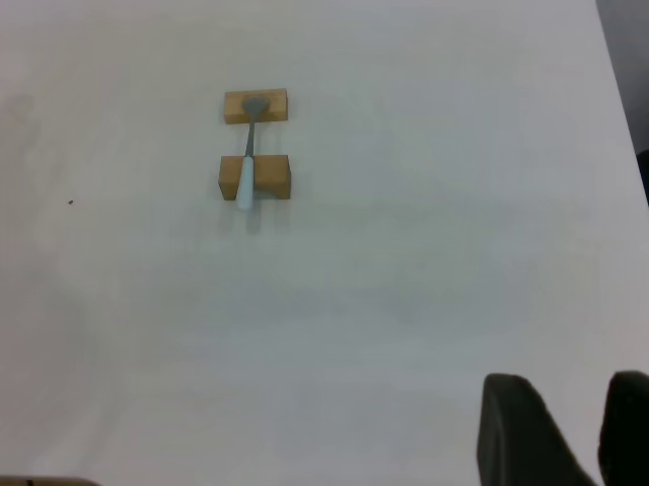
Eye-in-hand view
the blue spoon at (246, 161) camera distance (m):
0.541
camera-to-surface at (254, 193) distance (m):
0.568
the surface at (508, 251) depth (m):
0.528
depth of the surface at (529, 335) (m):
0.489
range to the surface at (618, 62) (m):
0.861
viewer distance to the surface at (235, 195) (m):
0.560
the surface at (265, 349) depth (m):
0.493
the surface at (409, 347) depth estimate (m):
0.489
